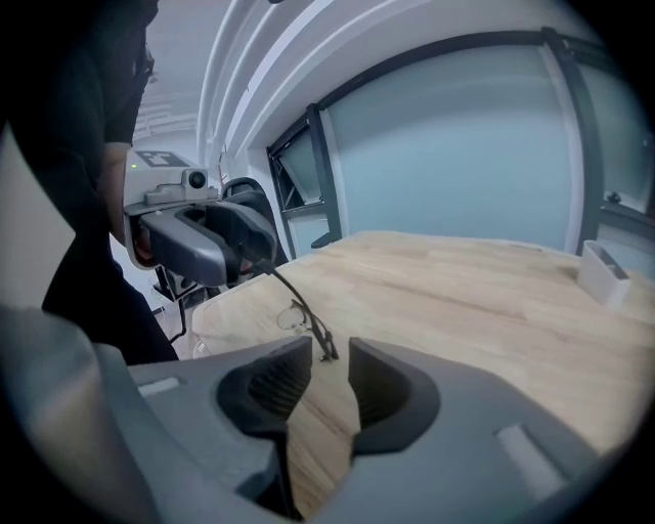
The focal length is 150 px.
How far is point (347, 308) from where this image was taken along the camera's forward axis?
256 mm

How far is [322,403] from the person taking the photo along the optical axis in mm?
121

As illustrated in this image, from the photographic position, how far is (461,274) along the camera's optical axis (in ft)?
0.890

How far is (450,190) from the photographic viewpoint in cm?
71.1

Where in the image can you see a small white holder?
(604, 275)

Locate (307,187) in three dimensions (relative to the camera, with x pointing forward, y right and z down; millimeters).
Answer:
(1894, -280, -951)

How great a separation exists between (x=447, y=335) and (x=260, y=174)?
7.235ft

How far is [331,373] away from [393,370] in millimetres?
121

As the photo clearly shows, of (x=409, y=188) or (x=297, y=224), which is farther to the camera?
(x=297, y=224)

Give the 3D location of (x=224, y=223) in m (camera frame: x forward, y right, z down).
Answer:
(0.131, -0.101, -0.036)

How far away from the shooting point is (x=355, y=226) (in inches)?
52.23

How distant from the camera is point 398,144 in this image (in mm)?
804

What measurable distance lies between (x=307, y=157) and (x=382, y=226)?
1.135m

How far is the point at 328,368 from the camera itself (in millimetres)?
159

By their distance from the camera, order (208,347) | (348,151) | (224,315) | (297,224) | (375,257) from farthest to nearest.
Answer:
(297,224) → (348,151) → (375,257) → (224,315) → (208,347)

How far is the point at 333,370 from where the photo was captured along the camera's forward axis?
15.6 centimetres

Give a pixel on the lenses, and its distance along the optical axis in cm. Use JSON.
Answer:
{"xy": [292, 320], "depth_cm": 24.7}

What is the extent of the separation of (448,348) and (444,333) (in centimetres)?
2.5

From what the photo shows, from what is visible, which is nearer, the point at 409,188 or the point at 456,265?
the point at 456,265
